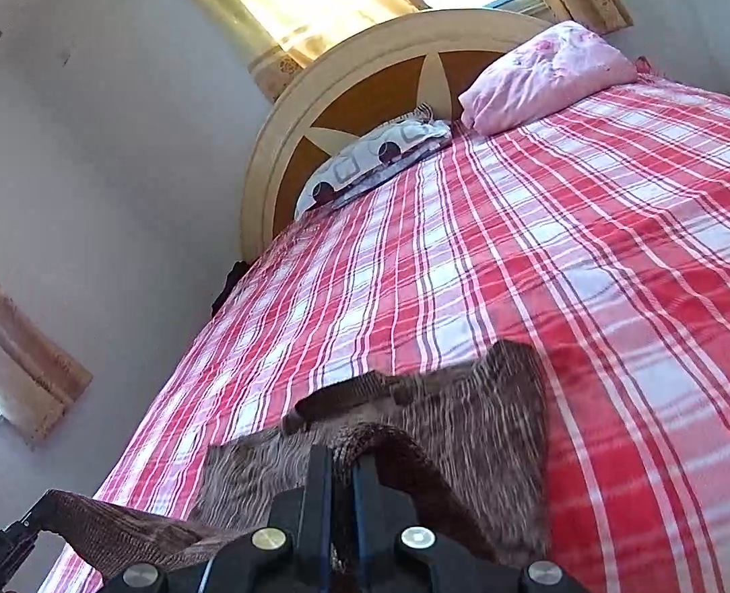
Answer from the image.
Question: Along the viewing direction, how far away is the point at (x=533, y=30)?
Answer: ~128.1 cm

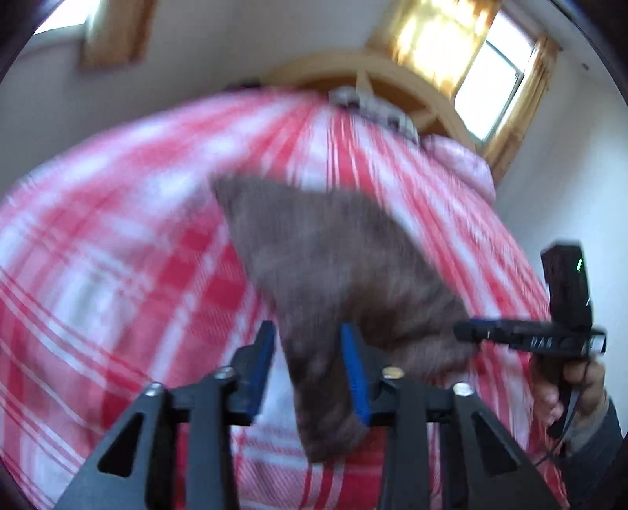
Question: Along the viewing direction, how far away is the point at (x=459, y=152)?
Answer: ~125.4 cm

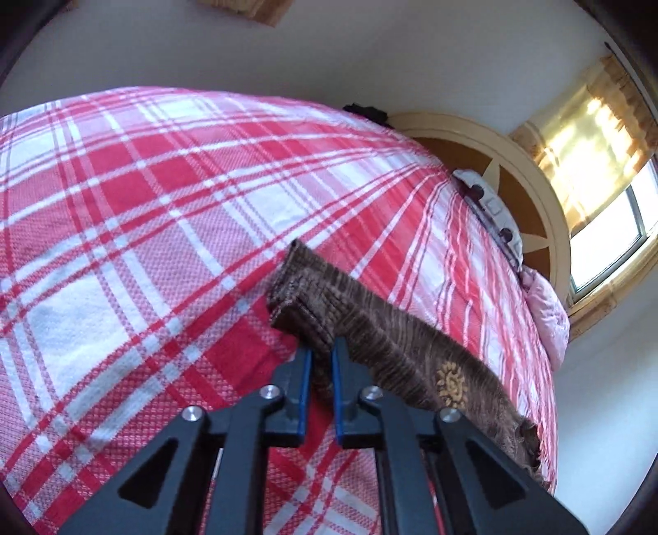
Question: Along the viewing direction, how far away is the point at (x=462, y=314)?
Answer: ~29.9 cm

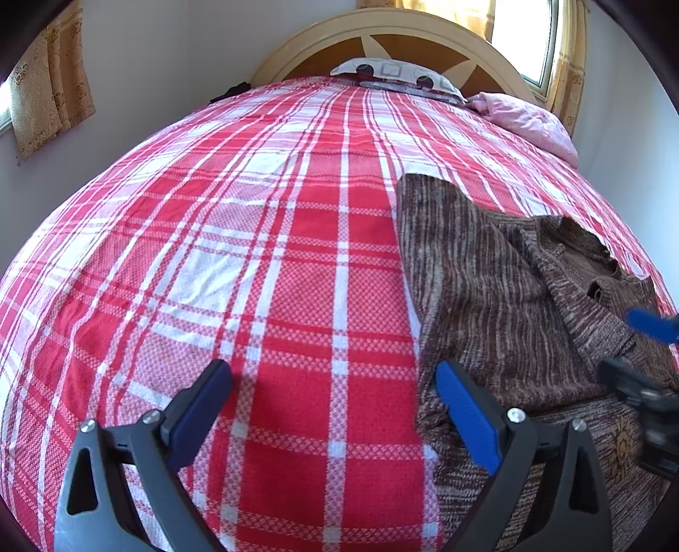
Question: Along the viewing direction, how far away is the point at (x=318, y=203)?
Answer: ~20.1 cm

